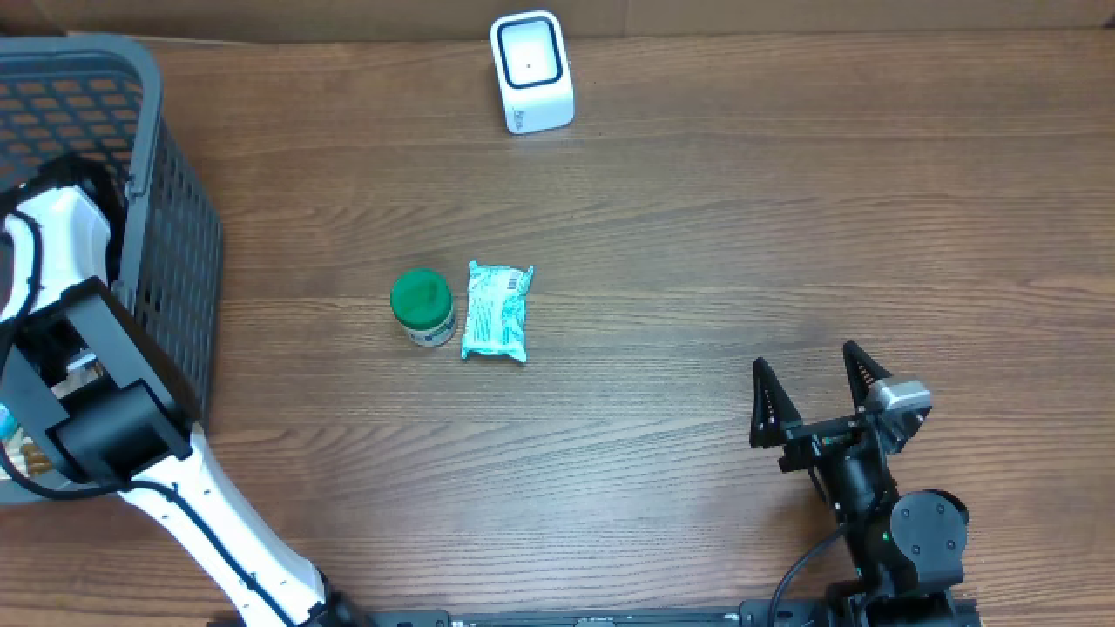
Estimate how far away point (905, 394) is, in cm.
71.0
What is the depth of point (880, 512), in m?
0.619
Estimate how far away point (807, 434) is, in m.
0.677
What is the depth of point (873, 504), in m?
0.666
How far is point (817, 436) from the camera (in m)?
0.676
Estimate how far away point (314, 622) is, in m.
0.666
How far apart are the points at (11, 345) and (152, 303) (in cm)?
34.4
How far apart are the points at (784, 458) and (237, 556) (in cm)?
46.8
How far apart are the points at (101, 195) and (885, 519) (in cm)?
71.2
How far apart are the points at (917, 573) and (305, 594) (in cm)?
48.2
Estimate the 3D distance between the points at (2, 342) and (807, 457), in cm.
60.7
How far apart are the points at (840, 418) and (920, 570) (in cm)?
14.7
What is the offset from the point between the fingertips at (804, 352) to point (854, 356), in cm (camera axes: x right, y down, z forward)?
4.9, 0.4, 0.5
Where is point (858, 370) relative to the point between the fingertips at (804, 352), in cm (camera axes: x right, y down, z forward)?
5.5, 1.7, 1.0
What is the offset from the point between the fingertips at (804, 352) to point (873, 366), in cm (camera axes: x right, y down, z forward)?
5.9, 1.2, -1.7
